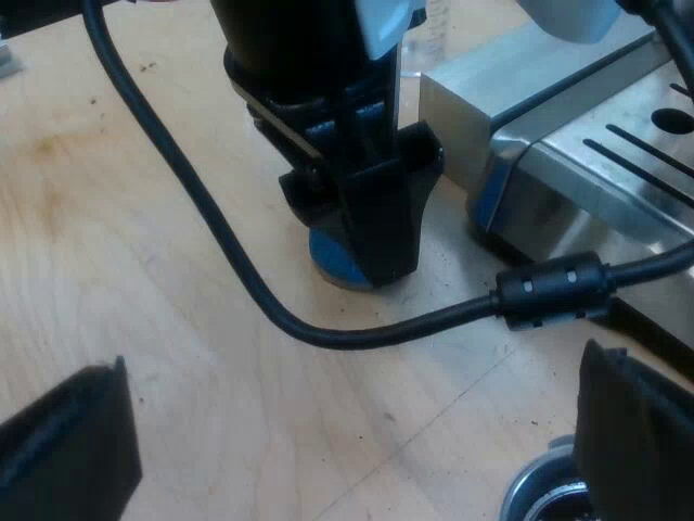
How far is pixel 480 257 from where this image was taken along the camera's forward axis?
0.32 meters

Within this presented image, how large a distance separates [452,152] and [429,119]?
0.070ft

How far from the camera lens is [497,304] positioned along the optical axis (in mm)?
193

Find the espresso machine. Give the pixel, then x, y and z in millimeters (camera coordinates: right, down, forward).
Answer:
(586,141), at (98, -56, 286)

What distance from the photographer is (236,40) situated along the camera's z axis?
0.21 meters

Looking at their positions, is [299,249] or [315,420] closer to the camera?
[315,420]

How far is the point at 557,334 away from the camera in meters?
0.29

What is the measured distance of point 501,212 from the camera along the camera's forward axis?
0.30m

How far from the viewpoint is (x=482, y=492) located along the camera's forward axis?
242 millimetres

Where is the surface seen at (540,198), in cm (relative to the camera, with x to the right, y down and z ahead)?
(7.8, -3.1, 28.1)

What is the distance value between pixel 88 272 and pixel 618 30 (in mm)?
299

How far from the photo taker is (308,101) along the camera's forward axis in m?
0.20

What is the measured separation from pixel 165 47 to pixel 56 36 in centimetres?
8.5

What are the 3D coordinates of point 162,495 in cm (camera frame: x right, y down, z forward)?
(-7.2, 8.2, 24.6)

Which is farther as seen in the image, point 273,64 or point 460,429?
point 460,429

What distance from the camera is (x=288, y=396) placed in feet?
0.89

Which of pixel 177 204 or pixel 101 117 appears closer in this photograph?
pixel 177 204

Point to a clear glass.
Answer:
[434,34]

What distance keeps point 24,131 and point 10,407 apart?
0.659 ft
